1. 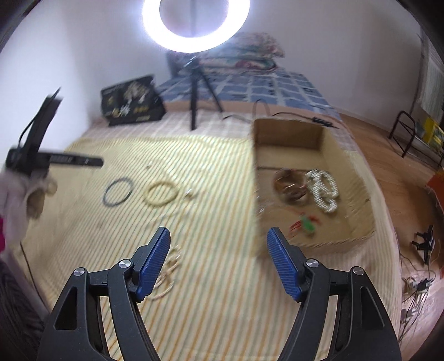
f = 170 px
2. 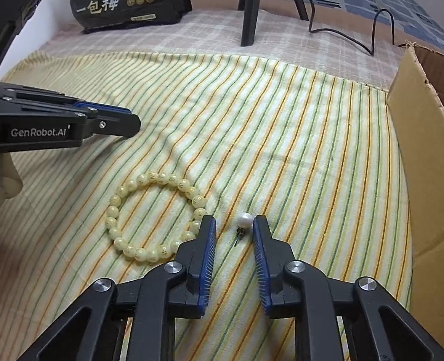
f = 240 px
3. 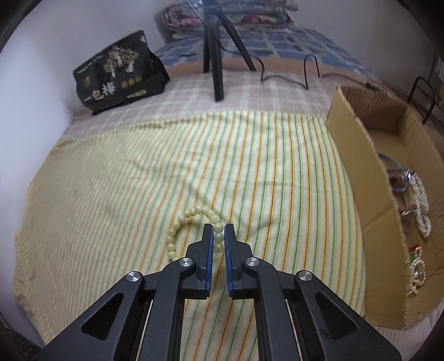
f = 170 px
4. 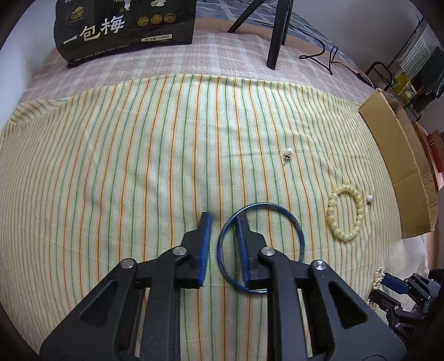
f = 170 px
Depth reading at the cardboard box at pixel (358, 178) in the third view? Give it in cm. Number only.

12.6

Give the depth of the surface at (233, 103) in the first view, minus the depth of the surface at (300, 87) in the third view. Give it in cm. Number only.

29.1

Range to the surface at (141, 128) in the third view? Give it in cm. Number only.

24.7

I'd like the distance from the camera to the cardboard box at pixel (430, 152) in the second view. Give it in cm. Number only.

9.4

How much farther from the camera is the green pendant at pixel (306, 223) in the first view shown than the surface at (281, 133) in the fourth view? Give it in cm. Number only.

5.8

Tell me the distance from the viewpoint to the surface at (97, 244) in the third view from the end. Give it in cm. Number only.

12.7

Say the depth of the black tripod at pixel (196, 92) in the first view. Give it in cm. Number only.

40.4

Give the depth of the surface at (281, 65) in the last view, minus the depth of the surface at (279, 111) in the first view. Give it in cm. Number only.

-27.4

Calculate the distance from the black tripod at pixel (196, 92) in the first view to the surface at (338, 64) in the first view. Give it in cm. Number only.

153.7

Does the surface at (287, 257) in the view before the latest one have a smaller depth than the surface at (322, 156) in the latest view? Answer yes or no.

yes

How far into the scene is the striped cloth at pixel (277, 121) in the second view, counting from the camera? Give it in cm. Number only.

16.4

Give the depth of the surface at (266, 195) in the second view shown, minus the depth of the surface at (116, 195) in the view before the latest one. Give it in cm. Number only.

-5.5

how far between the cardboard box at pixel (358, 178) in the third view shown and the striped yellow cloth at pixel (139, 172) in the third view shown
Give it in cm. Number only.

24.9

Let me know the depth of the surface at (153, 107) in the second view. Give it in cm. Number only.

18.6

